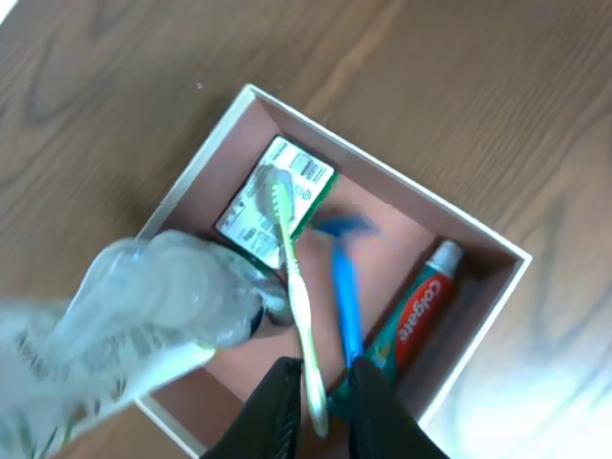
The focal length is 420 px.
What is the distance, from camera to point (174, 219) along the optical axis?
0.887 feet

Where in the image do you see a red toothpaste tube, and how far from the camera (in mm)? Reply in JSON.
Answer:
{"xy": [415, 318], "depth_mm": 281}

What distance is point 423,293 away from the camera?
28.1cm

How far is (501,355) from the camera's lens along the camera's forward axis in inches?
11.20

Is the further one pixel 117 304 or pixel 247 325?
pixel 247 325

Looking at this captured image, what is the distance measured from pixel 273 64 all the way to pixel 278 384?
1.071 feet

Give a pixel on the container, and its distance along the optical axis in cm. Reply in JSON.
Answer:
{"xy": [398, 179], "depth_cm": 22.8}

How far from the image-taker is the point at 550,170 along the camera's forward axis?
0.297 metres

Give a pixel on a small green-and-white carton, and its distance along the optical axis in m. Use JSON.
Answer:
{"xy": [254, 209], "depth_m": 0.305}

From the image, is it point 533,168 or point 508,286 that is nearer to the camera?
point 508,286

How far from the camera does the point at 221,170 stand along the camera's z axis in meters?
0.280

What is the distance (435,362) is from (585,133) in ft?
0.660

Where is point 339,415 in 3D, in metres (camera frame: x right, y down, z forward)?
(0.024, 0.132, 0.293)

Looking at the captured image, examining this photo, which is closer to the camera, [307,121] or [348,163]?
[307,121]

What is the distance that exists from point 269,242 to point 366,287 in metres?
0.079

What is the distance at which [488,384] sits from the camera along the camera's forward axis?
28.3cm

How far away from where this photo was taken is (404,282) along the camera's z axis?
0.301 m

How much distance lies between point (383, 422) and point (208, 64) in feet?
1.198

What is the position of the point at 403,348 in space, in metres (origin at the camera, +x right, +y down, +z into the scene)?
(0.066, 0.081, 0.280)

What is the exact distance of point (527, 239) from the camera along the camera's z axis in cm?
29.3

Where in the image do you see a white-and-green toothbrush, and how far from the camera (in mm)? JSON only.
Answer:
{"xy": [295, 276], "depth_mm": 282}
